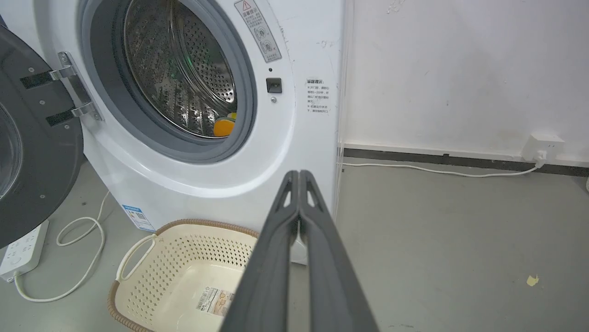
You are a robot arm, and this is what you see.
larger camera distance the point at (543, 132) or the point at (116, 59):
point at (543, 132)
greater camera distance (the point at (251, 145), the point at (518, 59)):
point at (518, 59)
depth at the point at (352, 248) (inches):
25.3
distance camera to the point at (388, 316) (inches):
19.6
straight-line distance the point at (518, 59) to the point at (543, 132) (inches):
11.9
